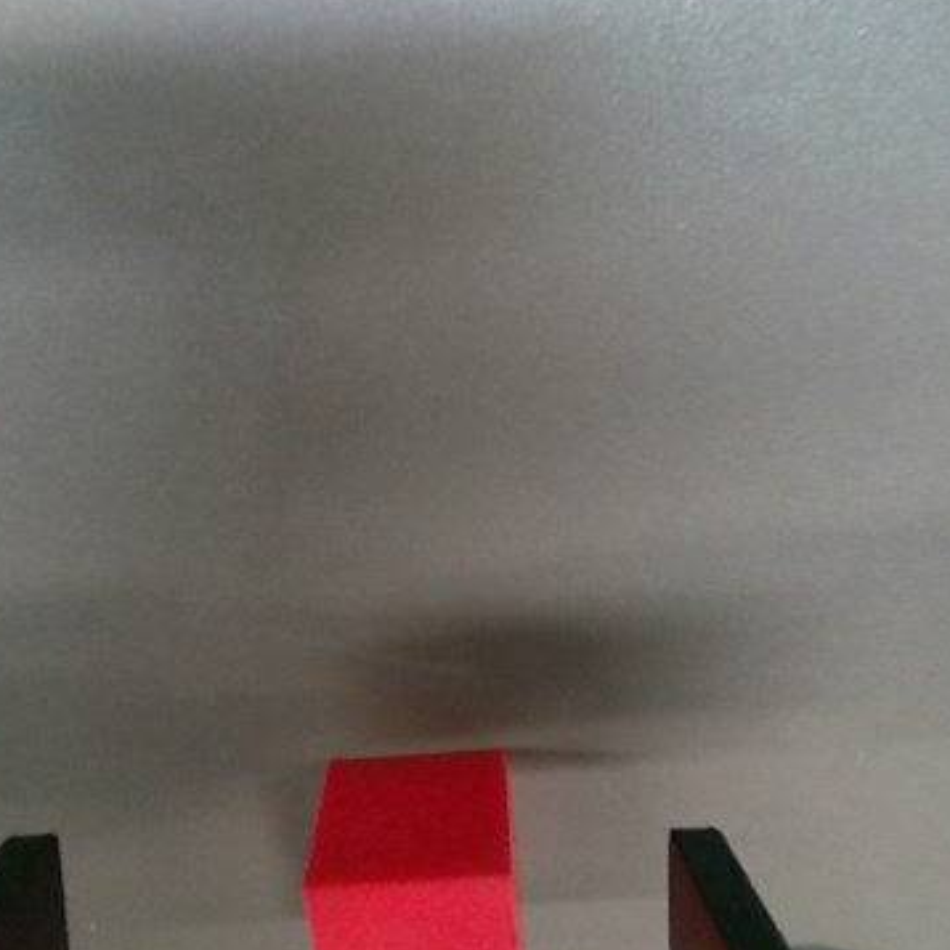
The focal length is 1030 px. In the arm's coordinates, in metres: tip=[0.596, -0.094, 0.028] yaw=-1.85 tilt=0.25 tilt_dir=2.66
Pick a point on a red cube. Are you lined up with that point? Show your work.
Red cube: at (409, 890)
Spot straight below the gripper: (386, 728)
Error right in the picture: about 0.007 m
Error up in the picture: about -0.009 m
Picture right, in the arm's axes = (cos(yaw), sin(yaw)) = (cos(-1.85), sin(-1.85)) = (-0.276, -0.961)
Picture up, in the arm's axes = (-sin(yaw), cos(yaw)) = (0.961, -0.276)
Move = error right * picture right + error up * picture up = 0.007 * (-0.276, -0.961) + (-0.009) * (0.961, -0.276) = (-0.011, -0.004) m
New position = tip + move = (0.596, -0.094) + (-0.011, -0.004) = (0.585, -0.098) m
Distance to move = sqrt((-0.011)^2 + (-0.004)^2) = 0.012 m
Lined up (within 0.02 m)? 0.012 < 0.02, so yes
